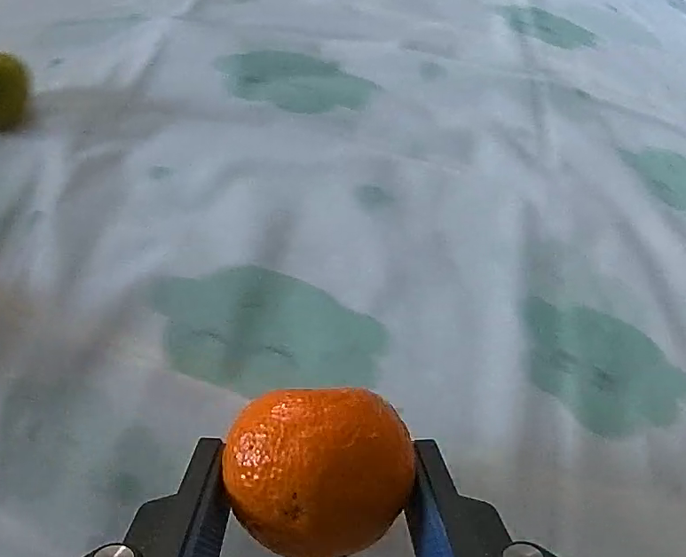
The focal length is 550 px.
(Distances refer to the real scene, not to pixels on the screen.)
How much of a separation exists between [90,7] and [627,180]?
29.8 cm

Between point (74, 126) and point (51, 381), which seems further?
point (74, 126)

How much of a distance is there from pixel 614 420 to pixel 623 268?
6.2 centimetres

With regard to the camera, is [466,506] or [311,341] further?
[311,341]

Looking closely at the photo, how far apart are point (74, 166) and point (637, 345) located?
8.55 inches

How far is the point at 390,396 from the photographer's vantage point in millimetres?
150

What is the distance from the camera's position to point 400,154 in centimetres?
20.5

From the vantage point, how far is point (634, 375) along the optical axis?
0.523 ft

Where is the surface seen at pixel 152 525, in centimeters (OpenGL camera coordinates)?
(-3.3, -4.2, -8.3)

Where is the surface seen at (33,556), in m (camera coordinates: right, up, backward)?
(-0.082, -0.073, -0.114)

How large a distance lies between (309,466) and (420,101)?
177 mm

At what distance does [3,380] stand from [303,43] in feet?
0.65

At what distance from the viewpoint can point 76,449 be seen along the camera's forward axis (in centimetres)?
13.3

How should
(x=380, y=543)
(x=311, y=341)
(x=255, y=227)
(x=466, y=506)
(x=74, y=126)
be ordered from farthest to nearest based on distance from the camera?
(x=74, y=126), (x=255, y=227), (x=311, y=341), (x=380, y=543), (x=466, y=506)

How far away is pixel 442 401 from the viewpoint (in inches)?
5.93

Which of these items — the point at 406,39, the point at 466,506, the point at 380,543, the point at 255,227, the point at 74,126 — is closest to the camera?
the point at 466,506

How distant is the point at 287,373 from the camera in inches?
5.97

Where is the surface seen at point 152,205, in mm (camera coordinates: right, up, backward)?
(-67, 26, -183)

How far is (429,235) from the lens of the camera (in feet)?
0.60

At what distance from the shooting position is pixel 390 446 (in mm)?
98

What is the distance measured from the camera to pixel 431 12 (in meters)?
0.28

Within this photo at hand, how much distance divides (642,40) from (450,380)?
289 millimetres

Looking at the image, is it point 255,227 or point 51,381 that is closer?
point 51,381
